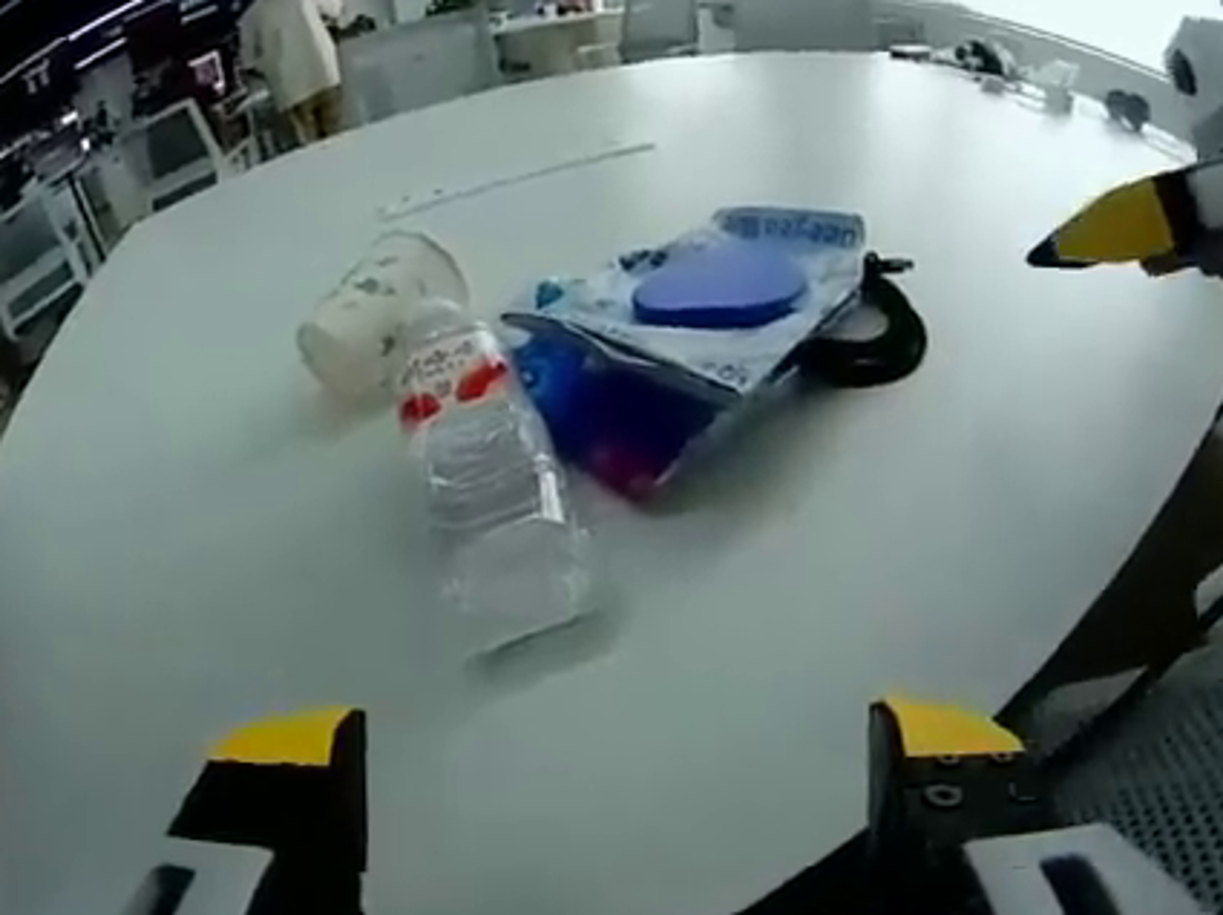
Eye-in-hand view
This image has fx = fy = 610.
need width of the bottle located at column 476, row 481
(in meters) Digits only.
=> 0.043
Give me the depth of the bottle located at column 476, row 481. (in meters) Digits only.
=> 0.198
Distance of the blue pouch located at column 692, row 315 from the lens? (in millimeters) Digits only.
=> 259
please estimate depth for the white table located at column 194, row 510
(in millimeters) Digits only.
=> 263
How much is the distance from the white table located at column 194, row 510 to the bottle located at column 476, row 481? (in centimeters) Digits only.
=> 18.9
